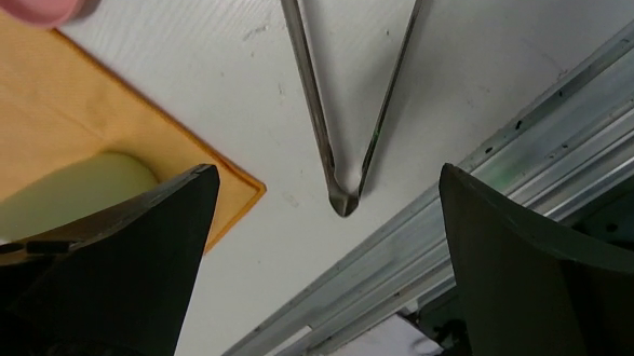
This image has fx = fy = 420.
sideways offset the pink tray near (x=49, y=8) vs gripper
Left by 17.3 cm

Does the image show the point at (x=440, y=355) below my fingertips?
Yep

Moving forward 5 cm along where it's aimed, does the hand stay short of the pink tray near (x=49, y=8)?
Yep

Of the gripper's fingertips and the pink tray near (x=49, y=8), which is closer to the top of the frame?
The pink tray near (x=49, y=8)

